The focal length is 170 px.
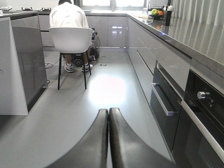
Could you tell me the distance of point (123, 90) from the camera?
2.198 metres

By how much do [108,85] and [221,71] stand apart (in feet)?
5.822

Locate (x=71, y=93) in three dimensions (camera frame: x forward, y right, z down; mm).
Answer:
(2124, -438, 198)

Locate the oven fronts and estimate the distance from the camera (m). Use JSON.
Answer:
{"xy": [199, 140], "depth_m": 0.777}

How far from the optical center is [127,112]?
174.7 cm

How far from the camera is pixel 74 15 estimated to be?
214.3 centimetres

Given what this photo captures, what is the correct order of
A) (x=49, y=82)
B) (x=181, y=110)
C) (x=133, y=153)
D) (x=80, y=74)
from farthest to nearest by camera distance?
(x=80, y=74), (x=49, y=82), (x=181, y=110), (x=133, y=153)

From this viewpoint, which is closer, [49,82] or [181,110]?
[181,110]

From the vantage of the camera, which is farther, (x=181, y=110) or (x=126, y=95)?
(x=126, y=95)

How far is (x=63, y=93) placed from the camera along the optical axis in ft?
6.966

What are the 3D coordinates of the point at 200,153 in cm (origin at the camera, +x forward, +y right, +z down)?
(77.6, 41.5, 34.3)

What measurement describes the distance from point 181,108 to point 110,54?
288.2cm

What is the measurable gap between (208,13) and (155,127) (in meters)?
1.227

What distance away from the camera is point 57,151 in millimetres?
1287

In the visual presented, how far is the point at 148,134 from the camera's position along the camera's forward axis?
1.458m

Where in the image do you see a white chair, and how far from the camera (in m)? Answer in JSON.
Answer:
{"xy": [69, 39], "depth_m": 2.032}

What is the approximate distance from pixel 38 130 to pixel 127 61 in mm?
2195

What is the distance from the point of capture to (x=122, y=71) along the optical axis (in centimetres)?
280.2

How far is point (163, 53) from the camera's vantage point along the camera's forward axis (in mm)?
1266
